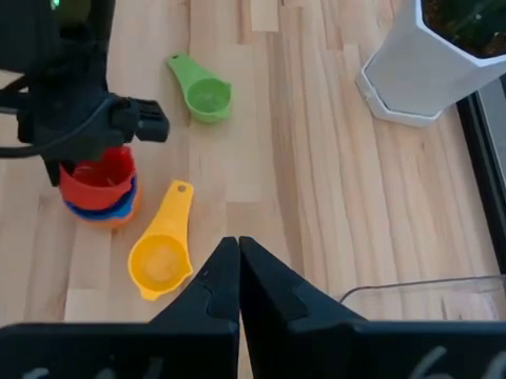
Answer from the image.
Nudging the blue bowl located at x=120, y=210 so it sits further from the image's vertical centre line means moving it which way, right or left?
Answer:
left
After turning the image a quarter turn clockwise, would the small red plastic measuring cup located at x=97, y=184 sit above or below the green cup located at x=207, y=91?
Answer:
above
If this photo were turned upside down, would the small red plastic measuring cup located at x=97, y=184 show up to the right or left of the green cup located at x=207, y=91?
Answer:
right
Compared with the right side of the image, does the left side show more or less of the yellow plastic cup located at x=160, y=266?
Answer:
more
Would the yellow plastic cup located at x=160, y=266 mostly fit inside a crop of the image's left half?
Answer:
yes
